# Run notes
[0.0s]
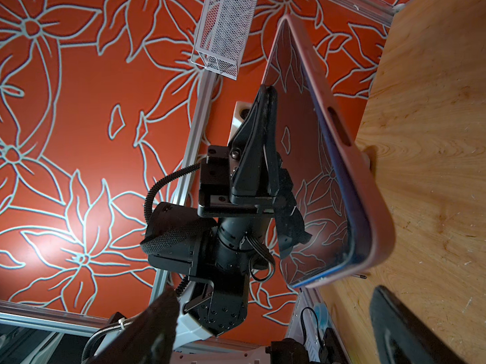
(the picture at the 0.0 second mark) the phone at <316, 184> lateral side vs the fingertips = right
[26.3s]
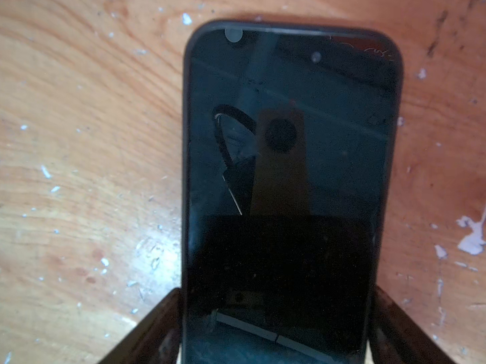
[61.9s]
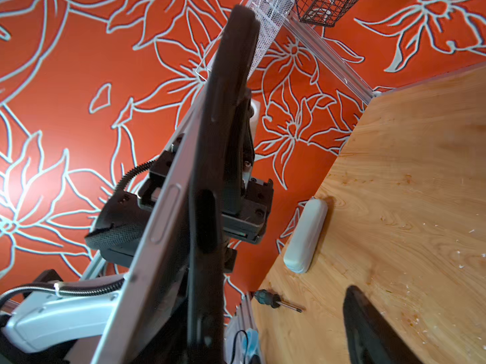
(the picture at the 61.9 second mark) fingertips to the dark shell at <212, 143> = 6.6 centimetres
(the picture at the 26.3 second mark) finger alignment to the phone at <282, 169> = right by 0.1 centimetres, up by 5.0 centimetres
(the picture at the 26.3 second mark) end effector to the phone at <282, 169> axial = 1.5 centimetres
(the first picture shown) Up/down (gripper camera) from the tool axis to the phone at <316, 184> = up
